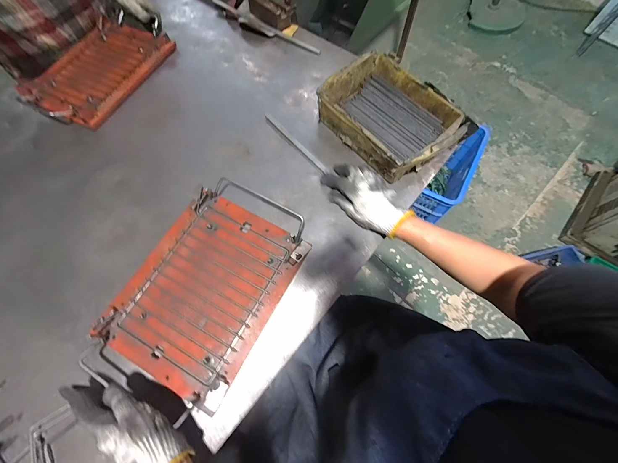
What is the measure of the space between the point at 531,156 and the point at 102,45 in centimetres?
177.0

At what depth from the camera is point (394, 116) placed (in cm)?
57.4

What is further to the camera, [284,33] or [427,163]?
[284,33]

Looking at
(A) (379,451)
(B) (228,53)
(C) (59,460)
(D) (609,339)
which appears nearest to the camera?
(D) (609,339)

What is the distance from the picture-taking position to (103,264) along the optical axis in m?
0.49

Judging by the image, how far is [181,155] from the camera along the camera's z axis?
0.58 m

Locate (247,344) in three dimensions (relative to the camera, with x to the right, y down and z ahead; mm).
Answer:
(-99, 180, 437)

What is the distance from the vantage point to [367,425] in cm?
28.0

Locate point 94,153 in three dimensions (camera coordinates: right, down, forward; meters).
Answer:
(-0.462, -0.168, 0.590)

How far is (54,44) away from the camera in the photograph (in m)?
0.72

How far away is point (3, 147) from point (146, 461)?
2.371 ft

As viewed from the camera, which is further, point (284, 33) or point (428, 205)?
point (428, 205)

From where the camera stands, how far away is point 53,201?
1.805 ft

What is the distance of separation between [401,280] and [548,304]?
92.0cm

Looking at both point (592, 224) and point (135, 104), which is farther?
point (592, 224)

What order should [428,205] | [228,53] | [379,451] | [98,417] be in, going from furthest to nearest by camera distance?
[428,205] > [228,53] > [98,417] > [379,451]

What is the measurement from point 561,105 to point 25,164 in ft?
7.24

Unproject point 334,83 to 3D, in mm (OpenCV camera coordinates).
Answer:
(52, -302, 558)

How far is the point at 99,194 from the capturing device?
553 millimetres

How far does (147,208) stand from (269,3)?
0.60m

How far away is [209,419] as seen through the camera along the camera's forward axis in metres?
0.41

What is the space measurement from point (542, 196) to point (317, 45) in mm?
1226

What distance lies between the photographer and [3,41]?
2.220 feet
